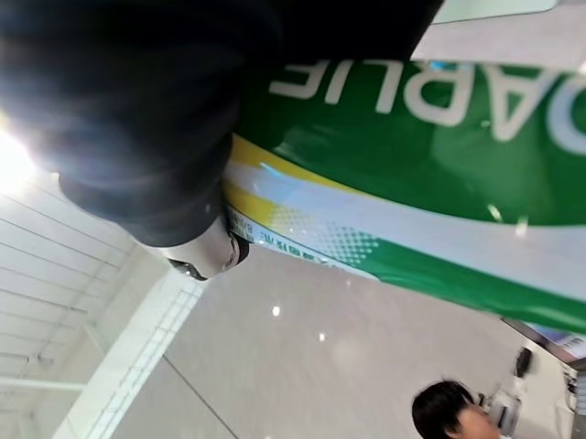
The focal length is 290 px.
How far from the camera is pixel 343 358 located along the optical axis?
1.499 metres

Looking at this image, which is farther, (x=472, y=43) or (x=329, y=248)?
(x=472, y=43)

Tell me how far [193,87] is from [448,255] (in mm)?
61

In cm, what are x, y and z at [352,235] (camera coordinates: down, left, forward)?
(0.0, -2.0, 7.6)

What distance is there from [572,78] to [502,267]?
0.045 meters

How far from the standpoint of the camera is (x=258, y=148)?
6.9 cm

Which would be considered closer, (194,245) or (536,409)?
(194,245)

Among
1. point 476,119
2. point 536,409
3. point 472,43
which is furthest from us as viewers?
point 536,409

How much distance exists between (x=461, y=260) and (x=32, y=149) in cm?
8.6

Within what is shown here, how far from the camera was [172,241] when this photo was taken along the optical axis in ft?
0.249

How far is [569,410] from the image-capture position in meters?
0.844

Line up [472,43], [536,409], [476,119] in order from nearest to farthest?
[476,119] → [472,43] → [536,409]

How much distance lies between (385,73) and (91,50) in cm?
6.0

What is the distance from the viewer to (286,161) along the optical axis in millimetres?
71

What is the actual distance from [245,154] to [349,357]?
160.8 cm

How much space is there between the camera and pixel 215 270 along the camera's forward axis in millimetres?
94

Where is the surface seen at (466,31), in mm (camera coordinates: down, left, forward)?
(-295, -273, 417)

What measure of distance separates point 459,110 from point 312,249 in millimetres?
46

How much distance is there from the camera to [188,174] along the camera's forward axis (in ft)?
0.205

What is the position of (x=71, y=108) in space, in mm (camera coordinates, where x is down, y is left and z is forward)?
(-20, 33, 46)

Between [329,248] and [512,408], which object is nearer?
[329,248]

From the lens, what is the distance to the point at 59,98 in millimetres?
45

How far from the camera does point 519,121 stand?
0.057 metres
